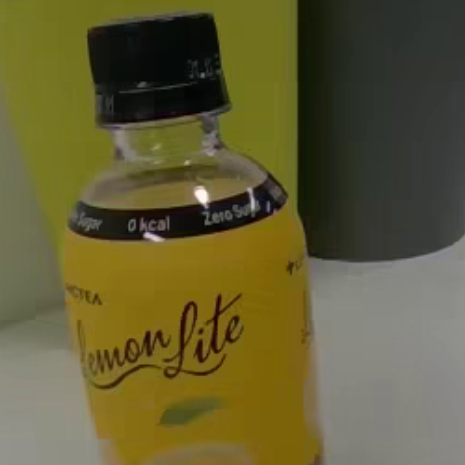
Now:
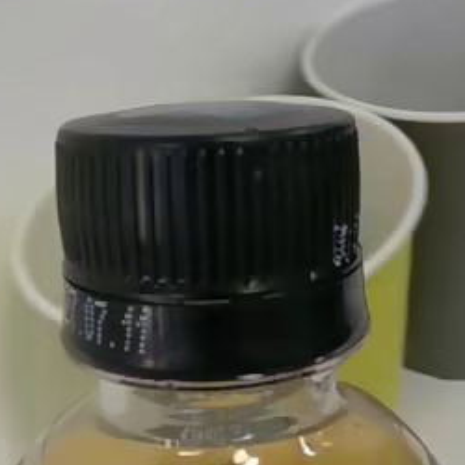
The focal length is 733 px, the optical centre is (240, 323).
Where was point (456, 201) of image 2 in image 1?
[347, 34]
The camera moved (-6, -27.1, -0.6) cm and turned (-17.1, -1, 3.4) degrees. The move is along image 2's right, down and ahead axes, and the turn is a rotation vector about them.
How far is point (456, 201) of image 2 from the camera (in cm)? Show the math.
Match in image 1: (347, 34)
Lens distortion: small
With the camera's turn undone = (347, 34) rotated by (17.1, 1, -3.4) degrees = (354, -272)
Disparity in y = -272 - 201 = -473 px
Pixels from centre = -272 - 323 = -595 px
Depth = (focal length × move down - pixels from centre × move ahead) / disparity = (733 × (-27.1) - (-595) × (-0.6)) / (-473) = (-19864.3 - 357) / (-473) = -20221.3 / (-473) = 42.8 cm
